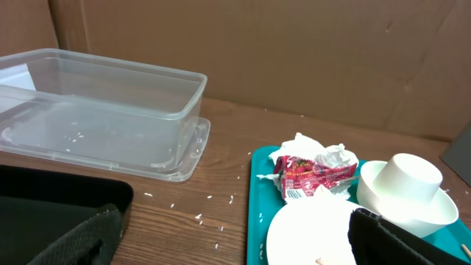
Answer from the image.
Input: How far to the side of the end effector does the red wrapper @ (x=305, y=175) lie?
[1] 3.8in to the right [2] 3.8in to the left
Output: [1]
Input: Can you tell how far the red wrapper @ (x=305, y=175) is from the camera?
[1] 19.1in [2] 13.2in [3] 27.6in [4] 39.9in
Output: [2]
